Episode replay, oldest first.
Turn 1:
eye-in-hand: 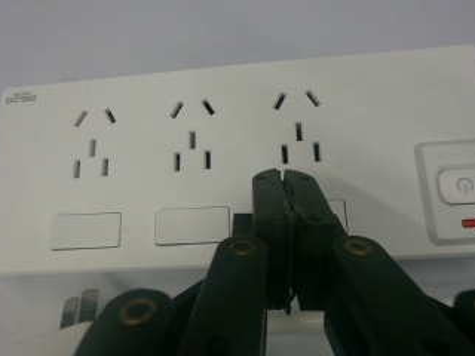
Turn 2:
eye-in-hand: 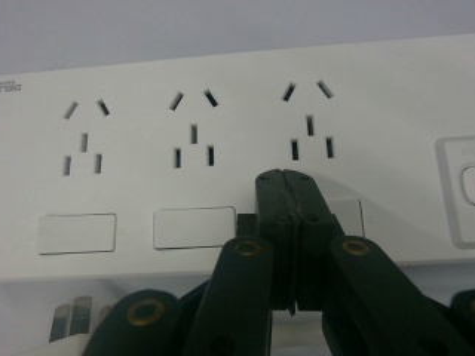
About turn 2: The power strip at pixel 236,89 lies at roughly 127 mm from the camera.
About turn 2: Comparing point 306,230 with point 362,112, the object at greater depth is point 362,112.
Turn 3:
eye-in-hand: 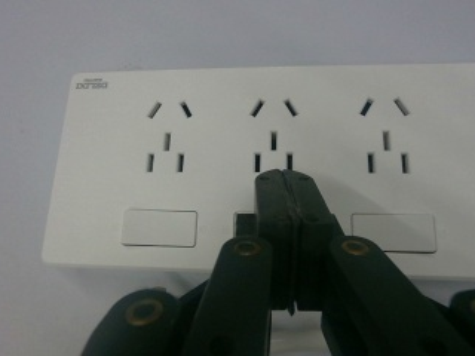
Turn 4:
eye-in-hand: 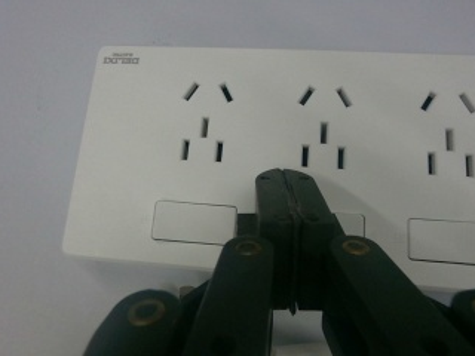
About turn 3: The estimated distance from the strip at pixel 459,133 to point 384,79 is 36 mm.
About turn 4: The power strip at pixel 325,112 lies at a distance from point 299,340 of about 90 mm.
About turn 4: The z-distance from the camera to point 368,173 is 112 mm.
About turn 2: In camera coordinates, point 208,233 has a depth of 116 mm.
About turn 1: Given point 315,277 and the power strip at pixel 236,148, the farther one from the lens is the power strip at pixel 236,148.
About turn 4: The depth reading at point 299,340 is 126 mm.
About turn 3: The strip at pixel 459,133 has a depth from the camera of 120 mm.
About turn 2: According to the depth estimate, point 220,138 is 123 mm from the camera.
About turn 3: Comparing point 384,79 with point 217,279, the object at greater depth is point 384,79.
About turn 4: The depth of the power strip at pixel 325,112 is 118 mm.
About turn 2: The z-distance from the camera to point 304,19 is 159 mm.
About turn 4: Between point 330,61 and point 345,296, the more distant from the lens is point 330,61.
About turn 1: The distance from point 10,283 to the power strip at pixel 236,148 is 128 mm.
